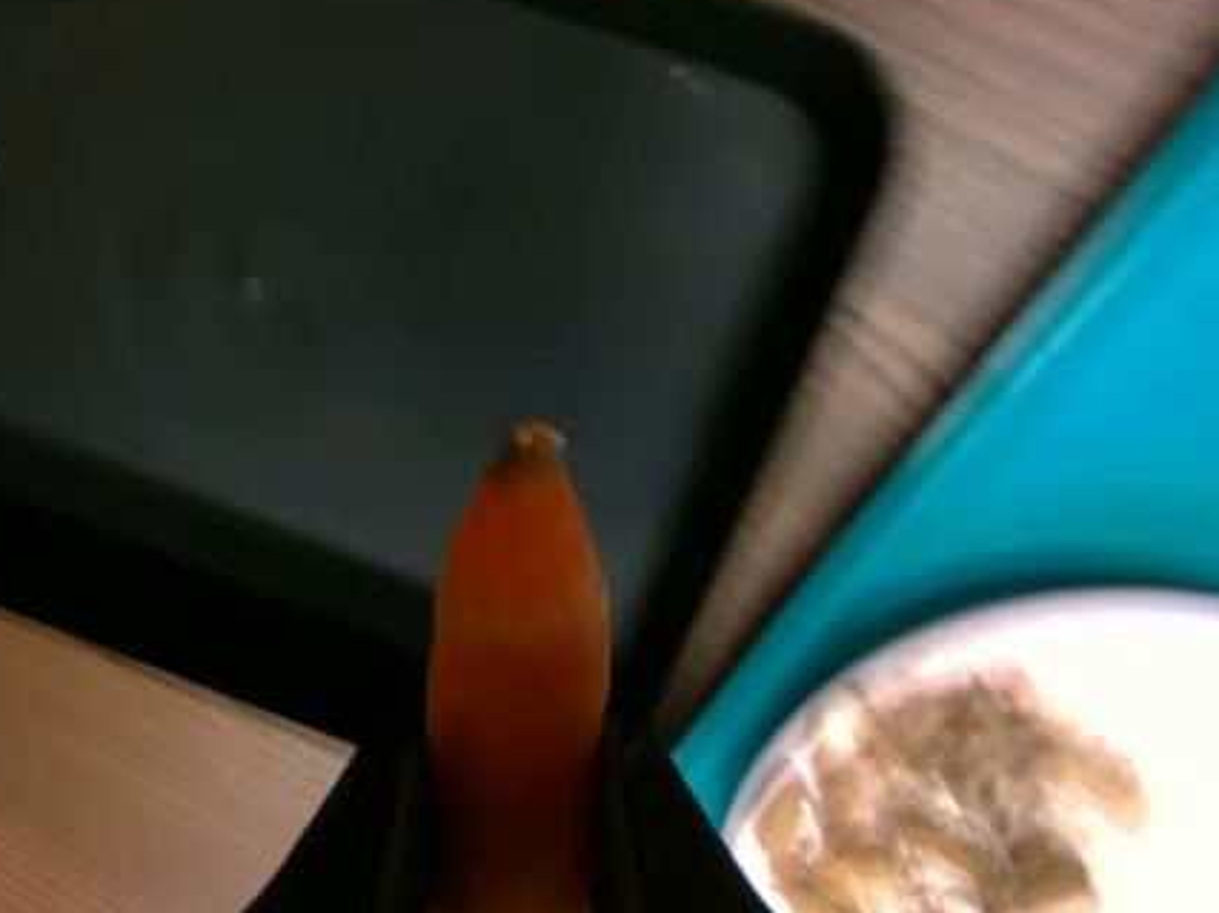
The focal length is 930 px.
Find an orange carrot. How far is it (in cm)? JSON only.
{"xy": [519, 679], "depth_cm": 8.3}
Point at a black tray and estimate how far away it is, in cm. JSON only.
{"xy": [161, 207], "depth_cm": 23.9}
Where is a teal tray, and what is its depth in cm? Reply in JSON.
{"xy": [1174, 442], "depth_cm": 21.3}
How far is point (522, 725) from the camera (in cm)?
8.3
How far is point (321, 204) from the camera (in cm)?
23.2
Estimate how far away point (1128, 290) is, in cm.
20.5
